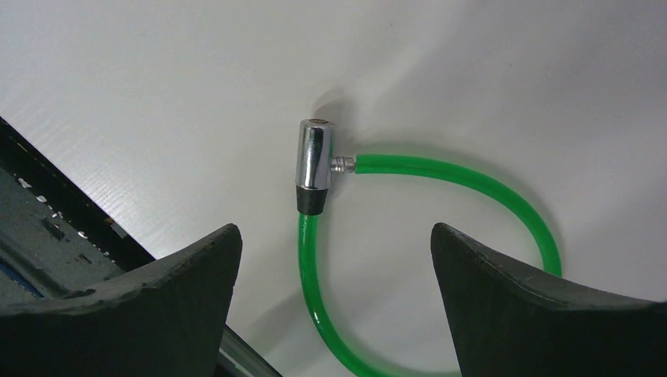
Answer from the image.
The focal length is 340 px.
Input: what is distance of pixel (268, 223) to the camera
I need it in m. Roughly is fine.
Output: 0.24
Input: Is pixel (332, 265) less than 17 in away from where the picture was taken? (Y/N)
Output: Y
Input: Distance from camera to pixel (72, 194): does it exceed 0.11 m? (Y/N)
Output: Y
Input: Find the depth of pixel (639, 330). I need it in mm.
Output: 47
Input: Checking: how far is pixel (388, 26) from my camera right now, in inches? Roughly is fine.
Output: 8
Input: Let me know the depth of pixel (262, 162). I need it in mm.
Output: 221
